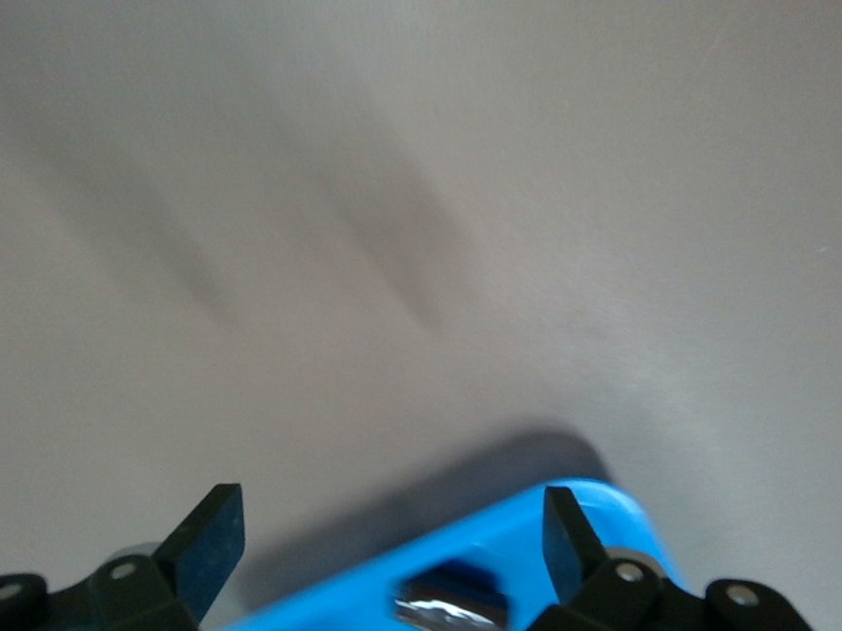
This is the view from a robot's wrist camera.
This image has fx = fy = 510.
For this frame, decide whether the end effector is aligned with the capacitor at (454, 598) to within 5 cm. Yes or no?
no
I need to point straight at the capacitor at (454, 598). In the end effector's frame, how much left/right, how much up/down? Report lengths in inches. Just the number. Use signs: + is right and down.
(1.0, 3.6)
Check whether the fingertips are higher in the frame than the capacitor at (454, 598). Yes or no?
yes
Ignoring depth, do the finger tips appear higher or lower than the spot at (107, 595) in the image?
higher
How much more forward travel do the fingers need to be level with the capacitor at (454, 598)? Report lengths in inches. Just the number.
3.6
